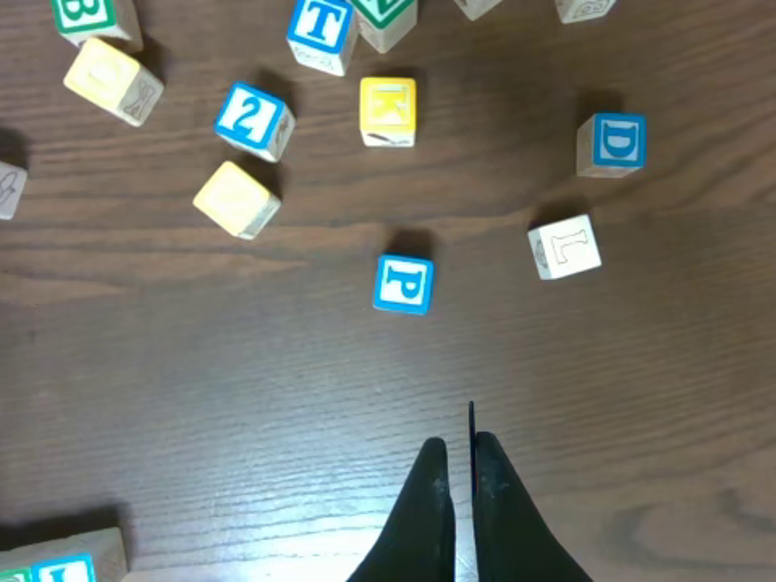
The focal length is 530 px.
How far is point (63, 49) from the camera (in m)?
0.30
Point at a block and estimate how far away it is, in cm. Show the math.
Position in the image: (109, 80)
Edge pixels: (100, 105), (130, 57)
Size in pixels = √((130 − 100)² + (105 − 57)²) = 57 px
Real size ≈ 3.0 cm
Distance = focal length × real size ÷ size in pixels = 530 × 3.0 ÷ 57 = 27.9 cm
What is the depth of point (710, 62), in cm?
33.9
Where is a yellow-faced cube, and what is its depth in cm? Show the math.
Position in the image: (385, 96)
Edge pixels: (388, 78), (388, 146)
Size in pixels = 146 − 78 = 68 px
Real size ≈ 3.7 cm
Distance = focal length × real size ÷ size in pixels = 530 × 3.7 ÷ 68 = 28.8 cm
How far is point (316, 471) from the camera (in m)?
0.32
